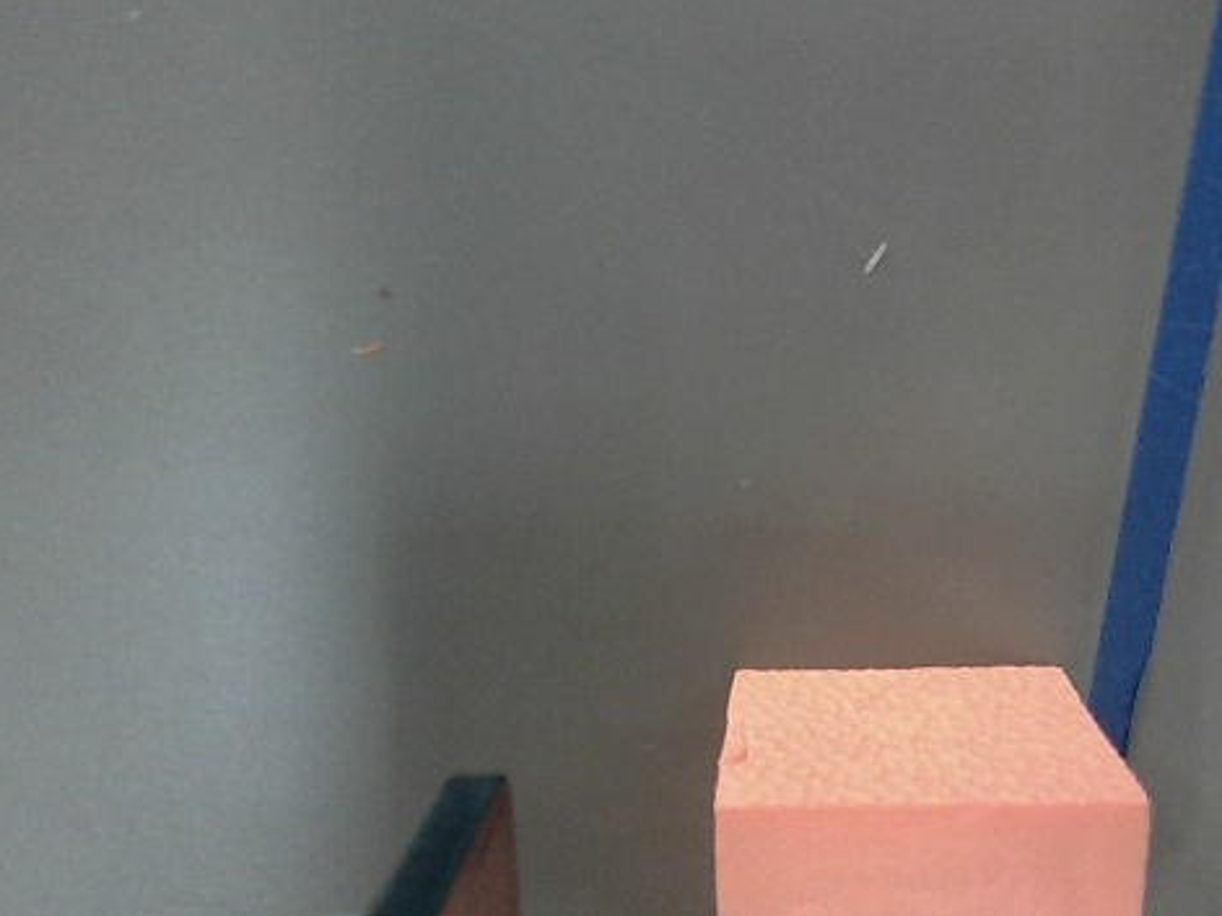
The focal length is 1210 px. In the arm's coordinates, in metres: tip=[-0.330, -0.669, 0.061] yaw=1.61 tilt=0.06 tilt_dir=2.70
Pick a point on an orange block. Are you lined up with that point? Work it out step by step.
Orange block: pixel (930, 829)
Where the gripper would land: (871, 795)
Offset right in the picture ~ 0.007 m
Offset up in the picture ~ -0.003 m
Picture right, in the arm's axes = (cos(yaw), sin(yaw)) = (cos(1.61), sin(1.61)) = (-0.039, 0.999)
Picture up, in the arm's axes = (-sin(yaw), cos(yaw)) = (-0.999, -0.039)
Move = offset right * picture right + offset up * picture up = 0.007 * (-0.039, 0.999) + (-0.003) * (-0.999, -0.039) = (0.003, 0.007) m
New position = tip + move = (-0.330, -0.669) + (0.003, 0.007) = (-0.327, -0.662) m
Length of the move = sqrt(0.003**2 + 0.007**2) = 0.008 m
Lined up (within 0.02 m)? 0.008 < 0.02, so yes
